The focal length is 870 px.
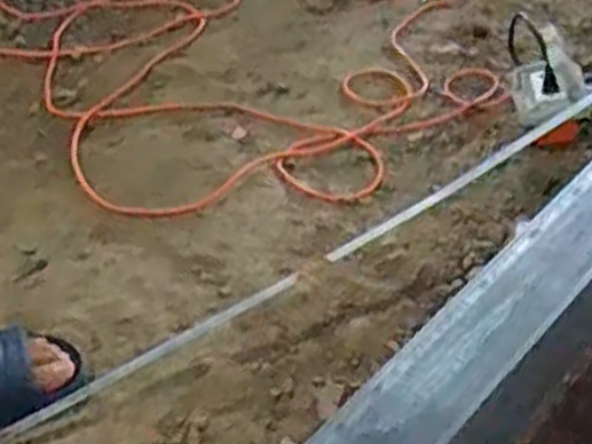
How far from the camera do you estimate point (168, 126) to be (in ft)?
4.320

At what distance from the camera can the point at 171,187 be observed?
116.8cm

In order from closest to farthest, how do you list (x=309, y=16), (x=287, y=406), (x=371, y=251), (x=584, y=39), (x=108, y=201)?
(x=287, y=406) < (x=371, y=251) < (x=108, y=201) < (x=584, y=39) < (x=309, y=16)

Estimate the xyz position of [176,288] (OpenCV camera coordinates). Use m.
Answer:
(-0.139, 0.078, 1.020)

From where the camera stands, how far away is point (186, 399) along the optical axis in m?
0.896

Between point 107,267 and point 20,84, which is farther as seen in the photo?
point 20,84

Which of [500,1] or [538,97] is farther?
[500,1]

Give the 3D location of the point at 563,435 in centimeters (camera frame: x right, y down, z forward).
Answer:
(25.5, 20.3, 83.6)

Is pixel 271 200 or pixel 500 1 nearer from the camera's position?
pixel 271 200

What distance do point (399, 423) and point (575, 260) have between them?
223mm

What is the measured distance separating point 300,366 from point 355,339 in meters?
0.070

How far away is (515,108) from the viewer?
1205mm

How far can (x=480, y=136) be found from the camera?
1.229m

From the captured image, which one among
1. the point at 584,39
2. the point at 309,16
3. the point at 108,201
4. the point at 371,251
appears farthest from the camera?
the point at 309,16

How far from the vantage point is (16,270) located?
107.9cm

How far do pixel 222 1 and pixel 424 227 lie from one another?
0.777 metres

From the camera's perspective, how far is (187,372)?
0.916 m

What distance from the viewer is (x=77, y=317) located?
996mm

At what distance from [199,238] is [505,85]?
0.531 meters

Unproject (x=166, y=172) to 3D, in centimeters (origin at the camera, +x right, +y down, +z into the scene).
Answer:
(-17.8, -6.8, 119.8)

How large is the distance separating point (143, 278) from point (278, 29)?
2.229ft

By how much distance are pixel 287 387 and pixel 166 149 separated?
478 millimetres

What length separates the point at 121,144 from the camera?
1.289m
